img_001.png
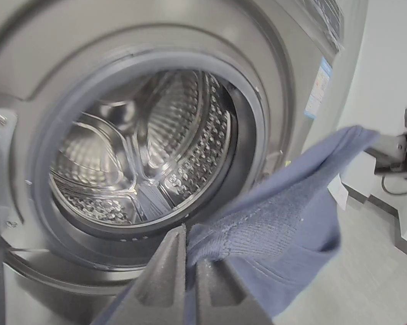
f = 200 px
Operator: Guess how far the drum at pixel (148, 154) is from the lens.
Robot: about 21.3 inches
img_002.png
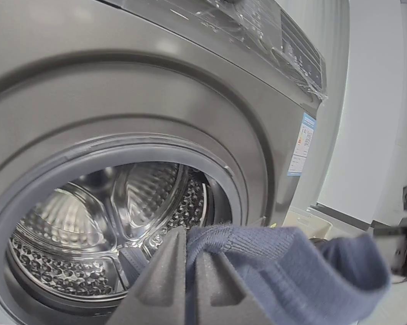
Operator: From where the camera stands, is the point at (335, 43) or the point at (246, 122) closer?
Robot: the point at (246, 122)
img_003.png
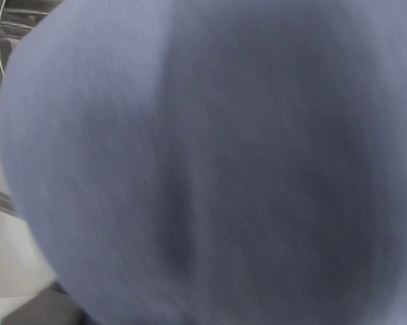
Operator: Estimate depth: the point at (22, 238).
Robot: about 7.7 inches
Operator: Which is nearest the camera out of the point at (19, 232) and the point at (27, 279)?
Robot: the point at (19, 232)
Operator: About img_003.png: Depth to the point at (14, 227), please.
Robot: about 7.1 inches
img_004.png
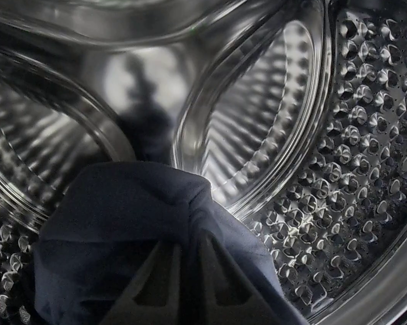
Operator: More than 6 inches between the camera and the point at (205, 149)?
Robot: yep
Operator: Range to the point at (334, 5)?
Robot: about 6.9 inches
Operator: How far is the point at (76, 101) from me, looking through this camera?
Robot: about 6.2 inches
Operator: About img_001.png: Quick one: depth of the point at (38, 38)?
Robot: about 3.8 inches
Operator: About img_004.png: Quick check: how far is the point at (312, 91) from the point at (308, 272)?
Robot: about 9.5 inches
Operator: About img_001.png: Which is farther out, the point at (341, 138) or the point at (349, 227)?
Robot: the point at (349, 227)
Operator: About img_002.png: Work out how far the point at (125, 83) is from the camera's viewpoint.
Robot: about 5.5 inches
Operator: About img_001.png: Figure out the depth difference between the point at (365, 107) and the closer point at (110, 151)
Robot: about 54.2 inches
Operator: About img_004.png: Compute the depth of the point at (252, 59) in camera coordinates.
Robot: about 7.6 inches
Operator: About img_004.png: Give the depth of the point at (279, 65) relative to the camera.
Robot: about 8.9 inches
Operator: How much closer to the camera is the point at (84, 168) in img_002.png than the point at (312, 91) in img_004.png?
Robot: 4.8 inches
